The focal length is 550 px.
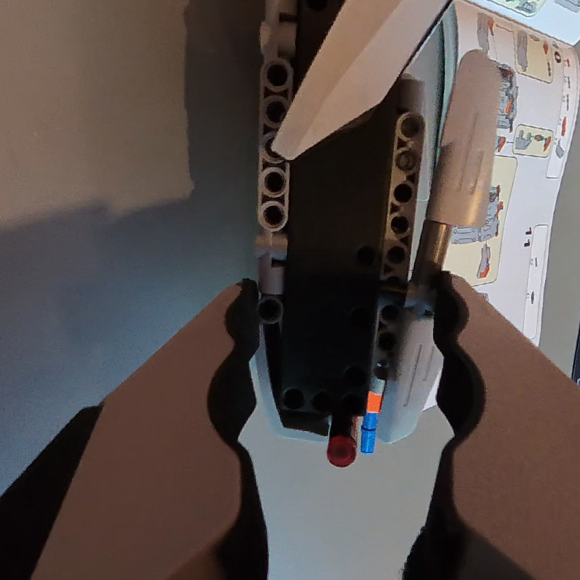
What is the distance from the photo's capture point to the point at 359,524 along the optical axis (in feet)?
0.820

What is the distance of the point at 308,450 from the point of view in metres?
0.221

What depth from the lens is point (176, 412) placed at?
0.092 m

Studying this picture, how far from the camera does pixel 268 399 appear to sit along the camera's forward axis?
0.156m

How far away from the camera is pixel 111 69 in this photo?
0.153 m

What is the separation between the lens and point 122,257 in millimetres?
162

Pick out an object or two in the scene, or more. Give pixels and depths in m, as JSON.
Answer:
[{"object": "assembly", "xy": [330, 313], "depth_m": 0.142}]

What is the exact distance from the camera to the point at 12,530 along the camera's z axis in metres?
0.074
